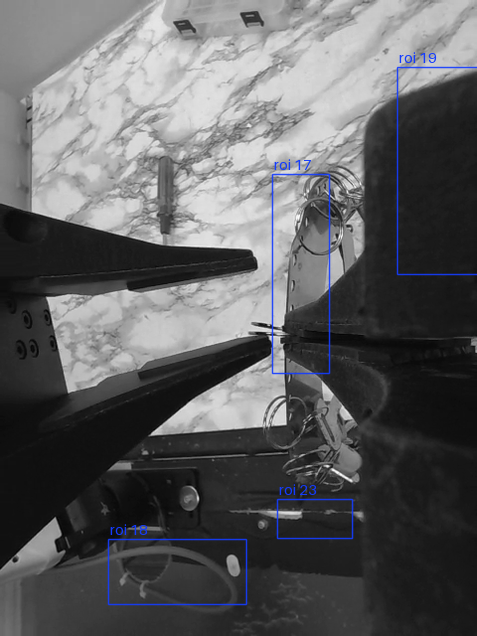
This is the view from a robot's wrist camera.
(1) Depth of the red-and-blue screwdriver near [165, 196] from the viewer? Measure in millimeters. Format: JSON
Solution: {"estimate_mm": 564}
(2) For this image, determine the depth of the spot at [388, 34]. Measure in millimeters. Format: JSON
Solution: {"estimate_mm": 458}
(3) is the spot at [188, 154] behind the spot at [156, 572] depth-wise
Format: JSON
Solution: {"estimate": true}
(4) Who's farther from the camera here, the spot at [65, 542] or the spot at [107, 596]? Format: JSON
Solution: {"estimate": "spot at [107, 596]"}
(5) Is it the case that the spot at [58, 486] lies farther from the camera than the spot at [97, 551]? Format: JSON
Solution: {"estimate": false}
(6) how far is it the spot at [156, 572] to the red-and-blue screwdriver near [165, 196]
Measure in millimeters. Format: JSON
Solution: {"estimate_mm": 510}
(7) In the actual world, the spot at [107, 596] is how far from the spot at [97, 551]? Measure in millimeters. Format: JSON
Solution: {"estimate_mm": 164}
